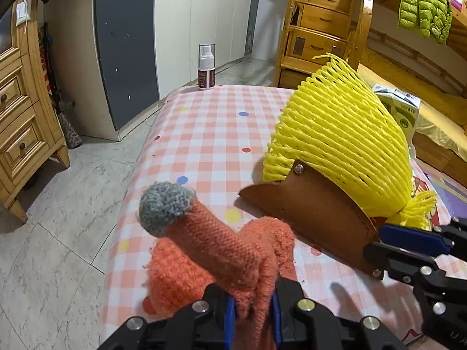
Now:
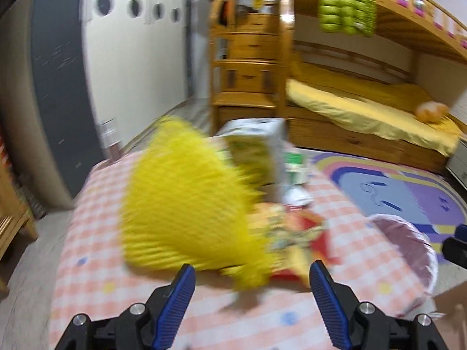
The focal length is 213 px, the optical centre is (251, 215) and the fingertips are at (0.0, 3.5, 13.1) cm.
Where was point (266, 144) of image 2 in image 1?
[411, 116]
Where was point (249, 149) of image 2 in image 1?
[397, 114]
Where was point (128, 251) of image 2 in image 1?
[267, 173]
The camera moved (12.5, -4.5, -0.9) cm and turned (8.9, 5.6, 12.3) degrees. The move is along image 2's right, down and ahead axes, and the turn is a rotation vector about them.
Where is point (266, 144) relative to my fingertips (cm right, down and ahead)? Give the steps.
Match in image 1: (411, 116)
Lens distortion: too large to triangulate
Estimated depth ≈ 20.6 cm
Right of the camera ≈ 1.4 cm
Down from the camera ≈ -7.1 cm
From the fingertips = (right, down, depth) - fingertips = (1.4, -7.1, 20.6) - (0.0, 3.5, 13.1) = (1.4, -10.6, 7.5) cm
Between the fingers? no
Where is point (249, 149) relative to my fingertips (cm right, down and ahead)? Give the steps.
Match in image 1: (397, 114)
Lens distortion: too large to triangulate
Estimated depth ≈ 22.4 cm
Right of the camera ≈ -0.3 cm
Down from the camera ≈ -7.2 cm
From the fingertips = (right, down, depth) - fingertips = (-0.3, -7.2, 22.4) - (0.0, 3.5, 13.1) = (-0.3, -10.7, 9.3) cm
Between the fingers? no
